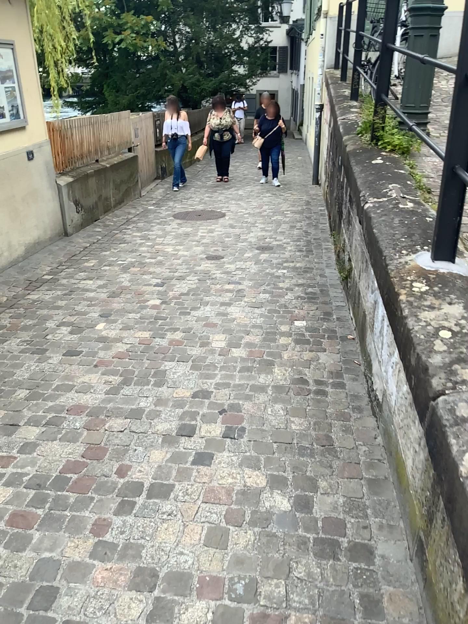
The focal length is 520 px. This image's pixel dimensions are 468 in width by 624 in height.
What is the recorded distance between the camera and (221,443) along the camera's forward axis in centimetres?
229

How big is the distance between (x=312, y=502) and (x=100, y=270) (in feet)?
11.0

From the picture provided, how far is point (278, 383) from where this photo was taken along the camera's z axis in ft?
9.12

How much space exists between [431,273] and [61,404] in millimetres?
1834

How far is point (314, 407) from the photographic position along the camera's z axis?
2.55 meters

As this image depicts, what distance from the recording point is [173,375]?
2.87m

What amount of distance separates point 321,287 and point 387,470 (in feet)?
7.28

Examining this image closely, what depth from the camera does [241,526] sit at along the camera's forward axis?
6.03 feet

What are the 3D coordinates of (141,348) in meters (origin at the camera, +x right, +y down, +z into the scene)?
(-0.56, 0.27, 3.19)

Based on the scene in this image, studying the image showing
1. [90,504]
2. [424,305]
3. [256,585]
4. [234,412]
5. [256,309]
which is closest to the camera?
[256,585]

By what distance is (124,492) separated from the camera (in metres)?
2.00

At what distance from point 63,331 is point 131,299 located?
682mm

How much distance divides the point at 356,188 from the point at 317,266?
1755 mm

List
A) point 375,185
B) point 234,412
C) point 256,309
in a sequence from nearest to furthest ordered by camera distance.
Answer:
1. point 234,412
2. point 375,185
3. point 256,309

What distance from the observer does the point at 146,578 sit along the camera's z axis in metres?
1.64

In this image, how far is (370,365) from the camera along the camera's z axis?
2.87m

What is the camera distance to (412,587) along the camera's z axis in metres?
1.59

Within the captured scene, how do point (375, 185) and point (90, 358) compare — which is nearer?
point (375, 185)

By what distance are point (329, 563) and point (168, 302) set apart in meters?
2.52

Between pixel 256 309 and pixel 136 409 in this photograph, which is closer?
pixel 136 409

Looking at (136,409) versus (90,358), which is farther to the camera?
(90,358)

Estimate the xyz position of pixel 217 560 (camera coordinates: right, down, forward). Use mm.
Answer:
(-52, 835, 1697)

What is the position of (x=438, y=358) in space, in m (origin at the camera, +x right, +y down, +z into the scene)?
(0.58, 0.15, 1.47)
